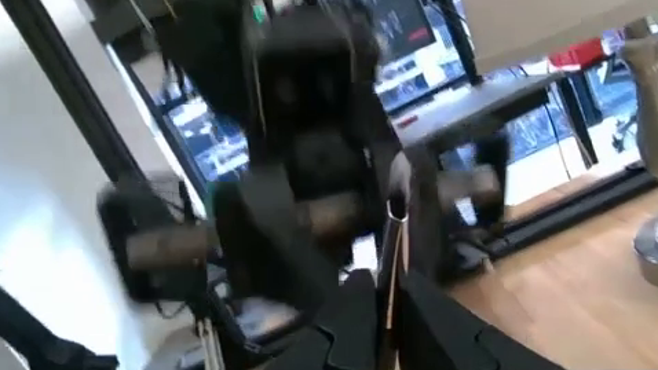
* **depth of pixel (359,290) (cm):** 9.0
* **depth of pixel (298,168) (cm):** 20.1
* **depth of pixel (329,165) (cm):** 20.2
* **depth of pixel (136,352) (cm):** 315.8
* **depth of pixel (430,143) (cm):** 105.2
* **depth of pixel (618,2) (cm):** 30.0
